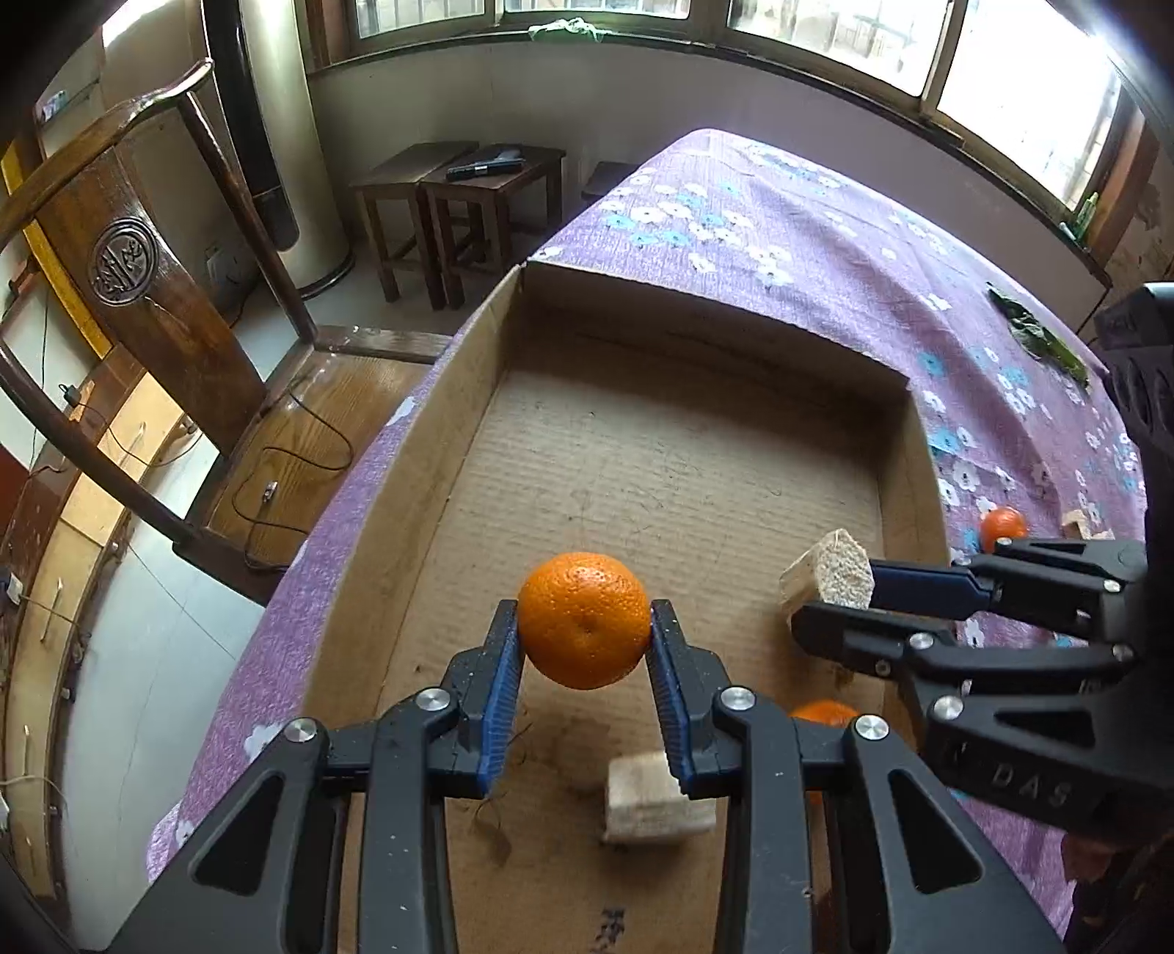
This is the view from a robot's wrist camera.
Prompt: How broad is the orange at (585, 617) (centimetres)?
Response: 3.2 cm

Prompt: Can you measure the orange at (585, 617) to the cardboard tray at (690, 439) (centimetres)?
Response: 11.3 cm

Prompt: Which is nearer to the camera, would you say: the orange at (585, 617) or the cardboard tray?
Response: The orange

